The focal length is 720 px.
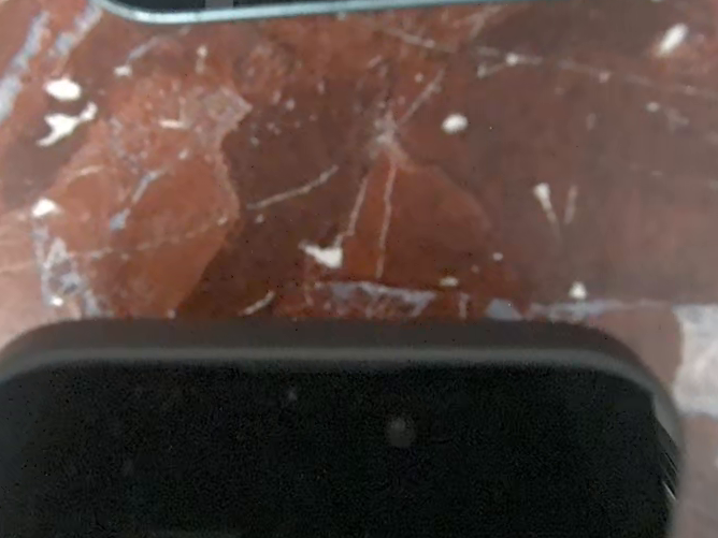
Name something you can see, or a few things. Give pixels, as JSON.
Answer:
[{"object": "black phone", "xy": [316, 480]}]

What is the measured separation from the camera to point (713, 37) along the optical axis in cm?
8.4

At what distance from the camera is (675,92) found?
3.35 inches

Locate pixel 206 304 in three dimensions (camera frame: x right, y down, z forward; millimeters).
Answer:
(-19, 4, 89)

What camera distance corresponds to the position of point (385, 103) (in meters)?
0.083

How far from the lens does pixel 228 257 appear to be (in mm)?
87

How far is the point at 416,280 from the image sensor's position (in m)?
0.089

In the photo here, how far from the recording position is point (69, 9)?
0.078 metres

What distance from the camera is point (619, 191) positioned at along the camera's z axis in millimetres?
88

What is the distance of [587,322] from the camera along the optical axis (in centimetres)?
9.2

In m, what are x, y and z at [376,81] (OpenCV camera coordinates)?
(0.002, -0.020, 0.083)
